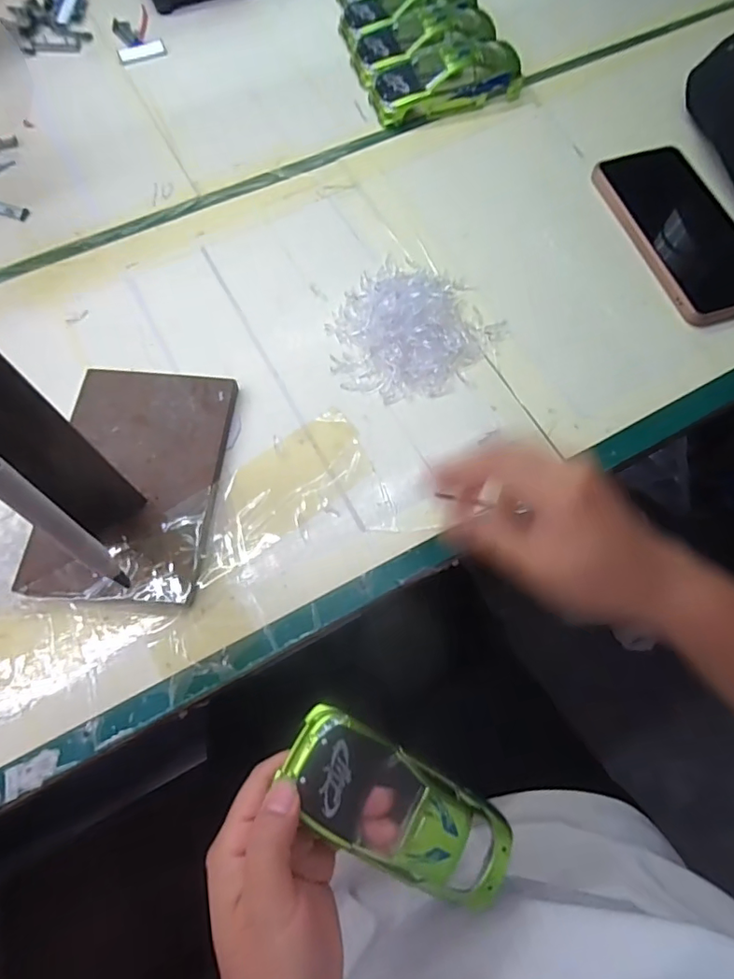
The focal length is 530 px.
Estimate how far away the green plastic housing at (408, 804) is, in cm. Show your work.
Endpoints: (290, 748), (503, 882)
True span ≈ 12.4 cm
Span in pixels = √((503 - 290)² + (882 - 748)²) = 252 px
Distance = focal length × true span / span in pixels = 530 × 12.4 / 252 = 26.1 cm
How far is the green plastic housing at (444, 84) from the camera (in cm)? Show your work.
Endpoints: (367, 97), (520, 60)
True span ≈ 13.6 cm
Span in pixels = √((520 - 367)² + (97 - 60)²) = 157 px
Distance = focal length × true span / span in pixels = 530 × 13.6 / 157 = 45.9 cm
